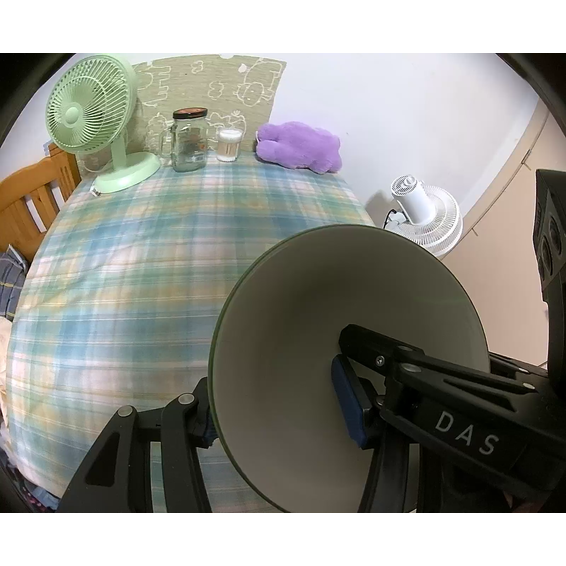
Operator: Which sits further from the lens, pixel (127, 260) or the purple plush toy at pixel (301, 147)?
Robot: The purple plush toy at pixel (301, 147).
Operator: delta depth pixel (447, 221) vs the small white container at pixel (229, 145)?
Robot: About 113 millimetres.
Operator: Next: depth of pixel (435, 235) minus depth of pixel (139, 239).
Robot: Looks like 265 millimetres.
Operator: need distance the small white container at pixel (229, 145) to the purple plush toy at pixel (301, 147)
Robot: It's about 166 millimetres.
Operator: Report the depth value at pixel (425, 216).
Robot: The depth is 540 millimetres.
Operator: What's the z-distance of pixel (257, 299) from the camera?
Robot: Pixel (257, 299) sits about 83 millimetres away.
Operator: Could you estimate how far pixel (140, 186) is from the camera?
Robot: Looks like 322 millimetres.
